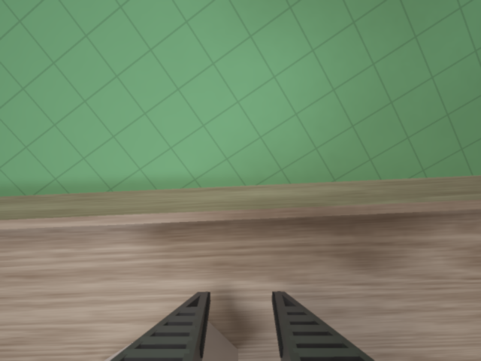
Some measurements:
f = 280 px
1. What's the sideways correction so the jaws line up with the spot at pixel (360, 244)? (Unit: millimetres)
49 millimetres right.
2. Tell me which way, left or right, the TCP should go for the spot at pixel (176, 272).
Left.
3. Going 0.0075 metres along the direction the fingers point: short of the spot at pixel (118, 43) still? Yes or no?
Yes.
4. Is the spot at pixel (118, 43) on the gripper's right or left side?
Left.
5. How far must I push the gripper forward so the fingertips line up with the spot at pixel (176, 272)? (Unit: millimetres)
16 millimetres.
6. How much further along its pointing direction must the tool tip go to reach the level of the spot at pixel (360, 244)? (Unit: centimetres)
1.5 centimetres.
